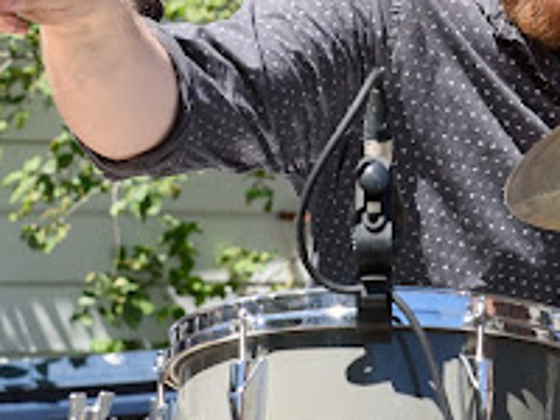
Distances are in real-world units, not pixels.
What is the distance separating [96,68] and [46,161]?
355cm

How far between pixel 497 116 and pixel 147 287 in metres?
3.24

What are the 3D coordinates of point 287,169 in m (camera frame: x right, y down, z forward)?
(0.01, -0.05, 2.65)

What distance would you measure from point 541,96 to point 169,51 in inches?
26.8

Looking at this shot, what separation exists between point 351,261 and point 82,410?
681mm

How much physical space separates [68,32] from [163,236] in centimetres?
380

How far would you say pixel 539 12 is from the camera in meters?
2.75

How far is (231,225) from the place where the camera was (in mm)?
6119

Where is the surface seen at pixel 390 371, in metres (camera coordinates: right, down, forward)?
(0.11, 0.16, 2.04)

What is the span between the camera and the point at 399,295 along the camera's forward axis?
2058mm

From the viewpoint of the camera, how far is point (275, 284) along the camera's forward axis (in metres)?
6.13

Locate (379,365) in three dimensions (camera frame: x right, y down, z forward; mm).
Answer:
(100, 156, 2046)

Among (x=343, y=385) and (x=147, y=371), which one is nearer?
(x=343, y=385)

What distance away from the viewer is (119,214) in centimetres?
599

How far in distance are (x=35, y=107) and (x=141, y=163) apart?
359 centimetres

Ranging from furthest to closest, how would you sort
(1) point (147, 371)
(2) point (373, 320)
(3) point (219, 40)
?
(1) point (147, 371) > (3) point (219, 40) > (2) point (373, 320)

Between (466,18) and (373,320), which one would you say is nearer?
(373,320)

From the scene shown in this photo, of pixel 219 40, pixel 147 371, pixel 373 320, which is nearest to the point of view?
pixel 373 320

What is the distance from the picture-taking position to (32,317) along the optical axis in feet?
19.8

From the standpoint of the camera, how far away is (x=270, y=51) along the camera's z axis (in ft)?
8.34

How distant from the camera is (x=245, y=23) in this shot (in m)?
2.58

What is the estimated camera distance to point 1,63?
583 cm
